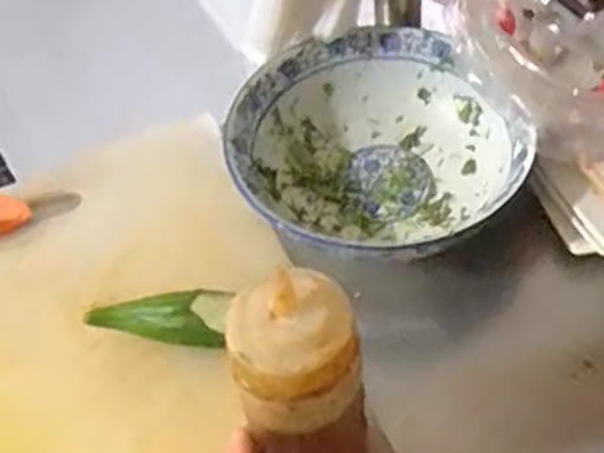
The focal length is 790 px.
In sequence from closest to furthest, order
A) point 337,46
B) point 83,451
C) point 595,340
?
1. point 83,451
2. point 595,340
3. point 337,46

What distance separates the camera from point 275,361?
33.9cm

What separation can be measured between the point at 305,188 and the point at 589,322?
22.3 cm

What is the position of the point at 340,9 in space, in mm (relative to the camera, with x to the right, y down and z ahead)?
(28, -154, 562)

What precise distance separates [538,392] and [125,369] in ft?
0.89

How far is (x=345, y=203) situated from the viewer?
0.58 meters

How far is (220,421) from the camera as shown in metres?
0.49

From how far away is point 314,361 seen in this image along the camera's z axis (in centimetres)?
33.6

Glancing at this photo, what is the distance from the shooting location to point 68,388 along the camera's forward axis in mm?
503

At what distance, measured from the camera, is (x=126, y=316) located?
511mm

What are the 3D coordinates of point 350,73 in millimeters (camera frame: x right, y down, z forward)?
(38, -117, 604)

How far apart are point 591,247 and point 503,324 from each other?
3.28 inches

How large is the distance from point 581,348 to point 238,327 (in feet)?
0.95

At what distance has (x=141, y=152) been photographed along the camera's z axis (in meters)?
0.64

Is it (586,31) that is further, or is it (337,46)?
(337,46)

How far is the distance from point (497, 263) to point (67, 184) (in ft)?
1.09

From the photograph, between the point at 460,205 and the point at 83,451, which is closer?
the point at 83,451

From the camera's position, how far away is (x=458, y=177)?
1.891 feet

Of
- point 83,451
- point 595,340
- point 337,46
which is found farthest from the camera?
point 337,46

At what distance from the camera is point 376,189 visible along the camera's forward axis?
0.59 metres

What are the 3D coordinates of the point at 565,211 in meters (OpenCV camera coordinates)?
(0.179, -0.010, 0.522)

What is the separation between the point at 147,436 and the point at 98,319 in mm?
82

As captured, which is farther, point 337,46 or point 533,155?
point 337,46
